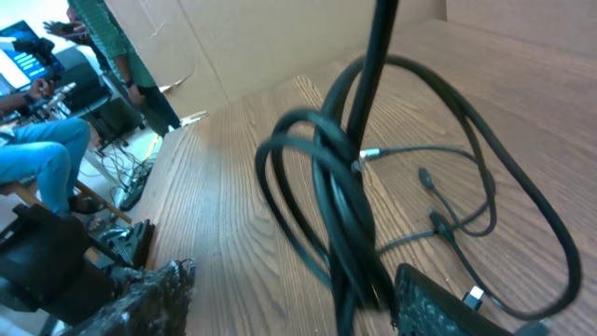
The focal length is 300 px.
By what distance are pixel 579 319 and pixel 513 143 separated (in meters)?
0.22

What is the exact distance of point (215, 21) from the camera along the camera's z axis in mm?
748

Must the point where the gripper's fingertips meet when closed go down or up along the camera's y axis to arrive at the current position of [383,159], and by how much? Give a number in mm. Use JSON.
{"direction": "up", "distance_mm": 46}

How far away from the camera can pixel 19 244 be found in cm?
29.9

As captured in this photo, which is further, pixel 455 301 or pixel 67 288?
pixel 67 288

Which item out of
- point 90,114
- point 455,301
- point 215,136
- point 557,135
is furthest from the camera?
point 90,114

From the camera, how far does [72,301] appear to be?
1.086 ft

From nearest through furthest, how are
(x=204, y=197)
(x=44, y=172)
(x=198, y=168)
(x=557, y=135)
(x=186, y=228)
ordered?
1. (x=557, y=135)
2. (x=186, y=228)
3. (x=204, y=197)
4. (x=198, y=168)
5. (x=44, y=172)

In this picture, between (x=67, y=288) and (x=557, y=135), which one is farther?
(x=557, y=135)

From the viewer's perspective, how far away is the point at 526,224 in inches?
11.60

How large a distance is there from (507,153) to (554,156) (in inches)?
1.86

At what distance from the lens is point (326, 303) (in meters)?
0.30

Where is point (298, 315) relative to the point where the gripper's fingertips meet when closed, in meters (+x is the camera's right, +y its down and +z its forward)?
(0.003, 0.115, 0.209)

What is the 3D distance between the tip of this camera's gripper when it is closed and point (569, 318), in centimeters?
25.9

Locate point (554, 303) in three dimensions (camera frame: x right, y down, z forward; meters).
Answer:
(0.205, 0.109, 0.238)

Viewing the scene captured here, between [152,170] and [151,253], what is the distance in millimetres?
283

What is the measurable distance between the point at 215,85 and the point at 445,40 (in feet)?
1.90

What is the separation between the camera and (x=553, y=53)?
500mm

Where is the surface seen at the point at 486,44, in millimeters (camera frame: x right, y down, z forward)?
(381, -245, 601)

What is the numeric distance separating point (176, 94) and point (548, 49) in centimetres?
80.9

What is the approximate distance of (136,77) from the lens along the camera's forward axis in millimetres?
1990

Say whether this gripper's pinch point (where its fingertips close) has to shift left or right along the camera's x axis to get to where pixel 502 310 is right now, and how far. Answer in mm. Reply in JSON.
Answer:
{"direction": "right", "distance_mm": 170}

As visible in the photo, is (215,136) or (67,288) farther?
(215,136)

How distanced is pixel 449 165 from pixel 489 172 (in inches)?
1.80

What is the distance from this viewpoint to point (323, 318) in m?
0.29

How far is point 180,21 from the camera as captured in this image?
728 millimetres

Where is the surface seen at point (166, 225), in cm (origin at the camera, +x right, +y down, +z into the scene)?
(-21.7, 9.9, 50.6)
